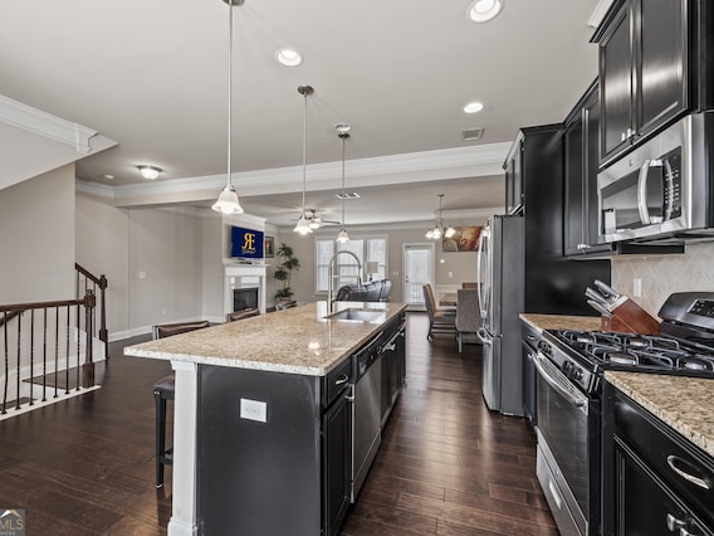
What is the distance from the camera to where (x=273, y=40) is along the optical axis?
6.95ft

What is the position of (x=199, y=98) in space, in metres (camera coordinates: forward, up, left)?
(2.82, 1.43, 1.34)

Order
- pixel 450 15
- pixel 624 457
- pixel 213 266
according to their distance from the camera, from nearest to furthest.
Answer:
pixel 624 457 → pixel 450 15 → pixel 213 266

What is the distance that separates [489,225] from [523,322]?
89 cm

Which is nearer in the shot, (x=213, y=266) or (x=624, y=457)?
(x=624, y=457)

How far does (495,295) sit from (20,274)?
4907 mm

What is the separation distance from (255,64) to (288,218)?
6.91m

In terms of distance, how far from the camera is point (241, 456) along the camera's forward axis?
1.45m

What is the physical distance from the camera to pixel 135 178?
16.5 ft

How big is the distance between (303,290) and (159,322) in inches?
190

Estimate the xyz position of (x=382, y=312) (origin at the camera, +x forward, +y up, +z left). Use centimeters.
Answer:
(298, -39, -22)

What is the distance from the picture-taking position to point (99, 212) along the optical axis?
17.5ft

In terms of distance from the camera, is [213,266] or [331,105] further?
[213,266]

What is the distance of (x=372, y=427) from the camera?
212cm

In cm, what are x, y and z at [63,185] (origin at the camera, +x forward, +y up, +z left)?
(386, 96, 344)

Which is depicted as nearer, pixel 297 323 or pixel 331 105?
pixel 297 323

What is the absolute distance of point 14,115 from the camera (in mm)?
2930

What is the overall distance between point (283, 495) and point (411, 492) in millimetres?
883

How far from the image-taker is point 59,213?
3.84 metres

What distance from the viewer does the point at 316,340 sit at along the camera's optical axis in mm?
1827

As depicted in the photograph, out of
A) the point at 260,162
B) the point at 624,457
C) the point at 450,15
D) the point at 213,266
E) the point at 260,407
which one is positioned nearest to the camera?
the point at 624,457

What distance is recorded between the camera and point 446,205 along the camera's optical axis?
7.51 m

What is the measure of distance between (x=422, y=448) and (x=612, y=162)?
2.09 m
